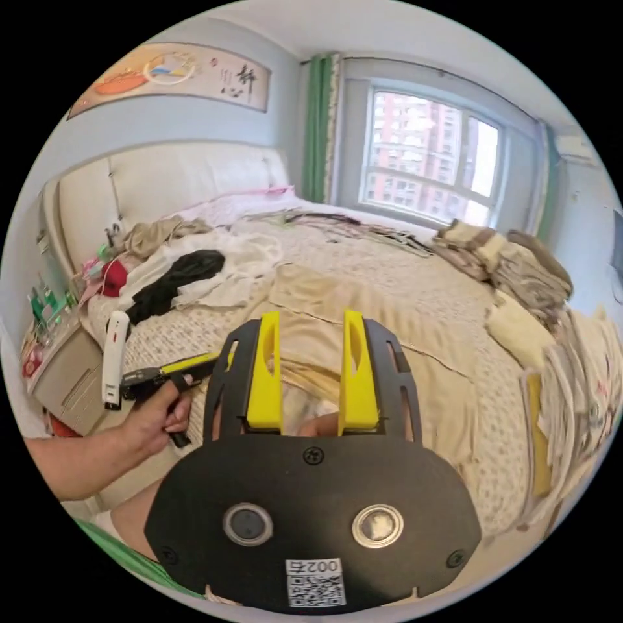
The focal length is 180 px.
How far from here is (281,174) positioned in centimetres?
161.3

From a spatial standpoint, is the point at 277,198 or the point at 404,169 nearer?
the point at 277,198

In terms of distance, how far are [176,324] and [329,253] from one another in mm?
597

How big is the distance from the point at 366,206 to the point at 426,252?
176.3cm

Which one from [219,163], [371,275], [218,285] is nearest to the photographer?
[218,285]

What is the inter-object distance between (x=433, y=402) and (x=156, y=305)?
0.619 metres

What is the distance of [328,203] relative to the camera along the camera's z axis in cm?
217.4

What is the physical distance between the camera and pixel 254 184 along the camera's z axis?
1.336m

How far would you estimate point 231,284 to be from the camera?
435mm

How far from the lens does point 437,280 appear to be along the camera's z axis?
62.3 cm

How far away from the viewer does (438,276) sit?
0.652 m

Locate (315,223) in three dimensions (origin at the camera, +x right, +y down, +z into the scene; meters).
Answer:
(0.009, -0.597, 1.090)

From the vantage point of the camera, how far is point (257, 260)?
0.551 metres

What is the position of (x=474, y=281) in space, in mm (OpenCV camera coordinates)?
(765, -166, 661)

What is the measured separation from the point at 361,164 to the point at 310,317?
2.624 meters

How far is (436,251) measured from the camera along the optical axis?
850mm

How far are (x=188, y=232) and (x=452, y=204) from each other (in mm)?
2965

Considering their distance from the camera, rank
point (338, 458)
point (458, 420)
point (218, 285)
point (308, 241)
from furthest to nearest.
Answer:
point (308, 241) > point (218, 285) > point (458, 420) > point (338, 458)

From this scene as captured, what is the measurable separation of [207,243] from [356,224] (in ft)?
3.058

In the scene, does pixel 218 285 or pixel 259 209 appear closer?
pixel 218 285

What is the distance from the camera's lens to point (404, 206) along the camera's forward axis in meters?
2.115

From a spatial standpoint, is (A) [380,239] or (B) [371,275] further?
(A) [380,239]

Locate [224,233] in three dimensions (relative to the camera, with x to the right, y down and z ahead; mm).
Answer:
(-375, -342, 661)
